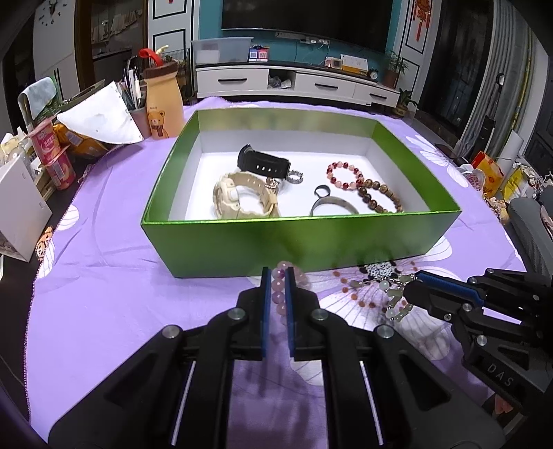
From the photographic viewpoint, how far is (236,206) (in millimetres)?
185

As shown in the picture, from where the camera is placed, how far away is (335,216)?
0.13 metres

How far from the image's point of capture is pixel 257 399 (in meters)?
0.11

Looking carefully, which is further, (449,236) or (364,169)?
(364,169)

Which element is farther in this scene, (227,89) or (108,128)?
(227,89)

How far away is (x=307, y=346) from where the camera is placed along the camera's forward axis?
2.63 inches

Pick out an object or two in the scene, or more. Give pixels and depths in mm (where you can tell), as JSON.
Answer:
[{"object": "purple flowered cloth", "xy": [121, 276], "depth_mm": 158}, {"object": "cream watch", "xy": [242, 199]}, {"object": "bear-printed bottle", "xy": [164, 104], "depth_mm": 291}, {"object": "black watch", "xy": [263, 162], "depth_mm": 228}, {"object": "brown bead bracelet", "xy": [380, 197]}, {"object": "white box", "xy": [19, 211]}]

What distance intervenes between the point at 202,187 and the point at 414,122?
2.93 meters

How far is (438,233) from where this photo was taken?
0.574ft

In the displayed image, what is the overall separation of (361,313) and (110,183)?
1.173 feet

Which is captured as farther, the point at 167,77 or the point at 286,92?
the point at 286,92

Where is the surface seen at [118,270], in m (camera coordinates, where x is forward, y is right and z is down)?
(0.162, -0.155, 0.051)

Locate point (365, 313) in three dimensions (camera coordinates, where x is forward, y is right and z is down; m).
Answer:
(0.161, 0.077, 0.083)

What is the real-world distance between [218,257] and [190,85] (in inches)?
76.87

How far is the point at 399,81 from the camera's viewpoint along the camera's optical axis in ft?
6.07

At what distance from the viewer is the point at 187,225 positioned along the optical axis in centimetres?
11.9

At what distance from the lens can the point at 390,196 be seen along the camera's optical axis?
0.26 meters

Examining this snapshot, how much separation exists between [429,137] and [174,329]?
8.753 feet
